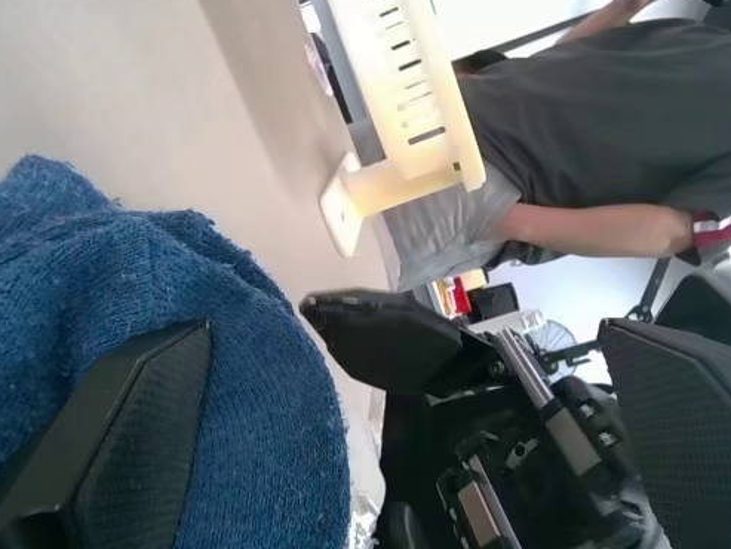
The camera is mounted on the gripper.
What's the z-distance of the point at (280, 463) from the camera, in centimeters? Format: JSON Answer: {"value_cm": 9.9}
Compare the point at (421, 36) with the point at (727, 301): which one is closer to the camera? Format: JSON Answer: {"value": "point at (727, 301)"}
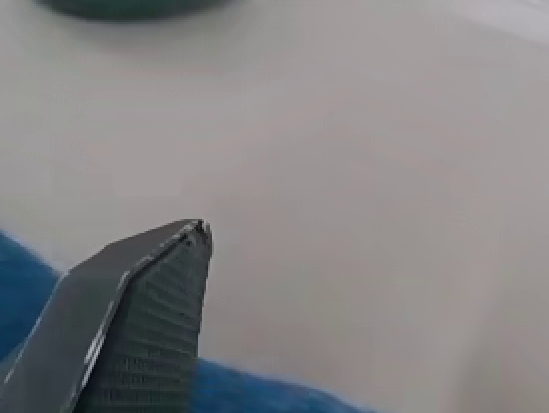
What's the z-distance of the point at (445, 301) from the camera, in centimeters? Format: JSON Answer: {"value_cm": 16.2}
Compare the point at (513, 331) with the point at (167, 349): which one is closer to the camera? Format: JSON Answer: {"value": "point at (167, 349)"}
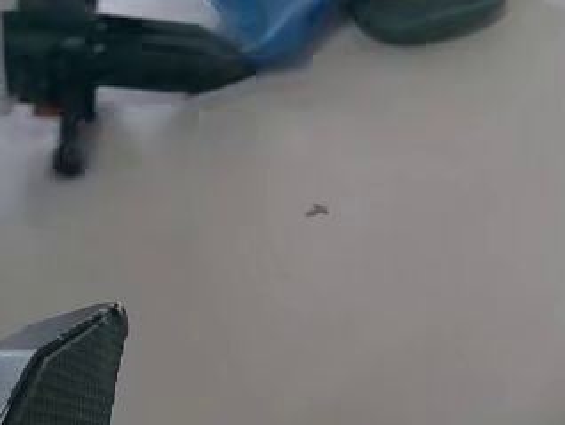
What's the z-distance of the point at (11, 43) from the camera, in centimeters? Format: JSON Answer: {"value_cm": 29.1}
